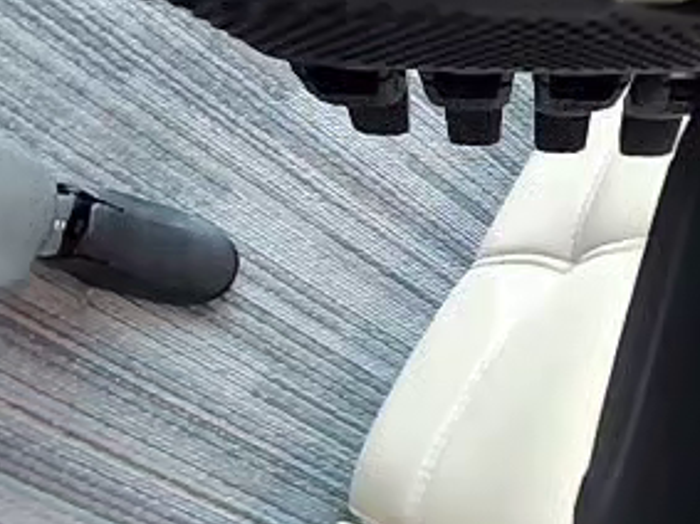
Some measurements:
From point 97,268, how far is point 256,40 (meters)? Number only. 0.502
How far does point 97,268 lie from the point of view of this shot (meters)? Number only. 0.559
Point 256,40 and point 169,23: which of them is farther from the lens? point 169,23
Give me the range from the camera to point 256,132. In meters, please. Number only. 0.610
What is the depth value of point 137,456 (meters)? Number only. 0.591
Range to point 162,362 (meters)? Number only. 0.595
